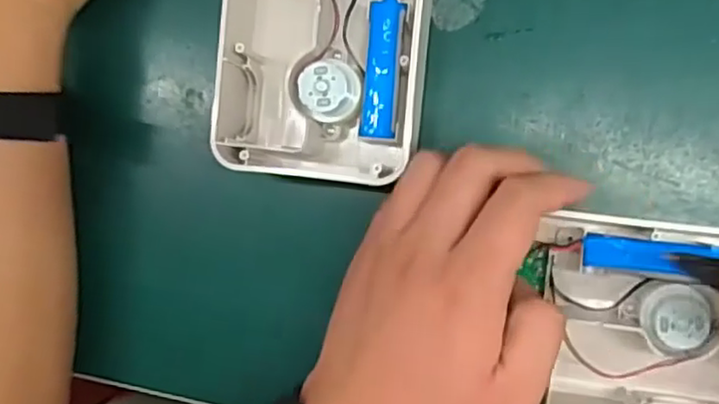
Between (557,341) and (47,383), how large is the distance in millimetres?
262

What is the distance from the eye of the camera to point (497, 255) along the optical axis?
275 millimetres

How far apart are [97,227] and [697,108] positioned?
0.329 meters

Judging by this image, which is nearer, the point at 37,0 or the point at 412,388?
the point at 412,388

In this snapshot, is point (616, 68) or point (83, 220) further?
point (83, 220)

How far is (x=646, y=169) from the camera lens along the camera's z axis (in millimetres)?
333

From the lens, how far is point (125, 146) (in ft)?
1.310

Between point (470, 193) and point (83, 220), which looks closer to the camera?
point (470, 193)

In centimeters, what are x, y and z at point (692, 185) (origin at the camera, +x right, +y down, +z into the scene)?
(16.9, -0.8, 32.9)

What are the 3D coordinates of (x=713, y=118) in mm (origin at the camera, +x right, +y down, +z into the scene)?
(177, -42, 326)

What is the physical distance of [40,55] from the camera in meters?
0.338

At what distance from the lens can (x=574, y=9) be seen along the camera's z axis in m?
0.342

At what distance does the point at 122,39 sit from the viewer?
15.29 inches

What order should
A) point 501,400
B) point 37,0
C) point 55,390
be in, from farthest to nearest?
point 55,390 → point 37,0 → point 501,400

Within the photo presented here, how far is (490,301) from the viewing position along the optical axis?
0.273 m

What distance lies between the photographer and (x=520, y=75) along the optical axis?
348mm

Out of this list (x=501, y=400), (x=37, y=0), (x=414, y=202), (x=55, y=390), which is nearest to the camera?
(x=501, y=400)

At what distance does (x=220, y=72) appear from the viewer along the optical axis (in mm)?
332

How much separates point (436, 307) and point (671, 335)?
114 mm

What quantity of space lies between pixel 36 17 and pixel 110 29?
5.3cm

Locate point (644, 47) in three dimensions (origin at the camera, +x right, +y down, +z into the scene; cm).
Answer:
(14.5, -7.8, 33.4)

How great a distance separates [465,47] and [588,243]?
0.120 m

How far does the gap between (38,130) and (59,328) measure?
0.342 feet
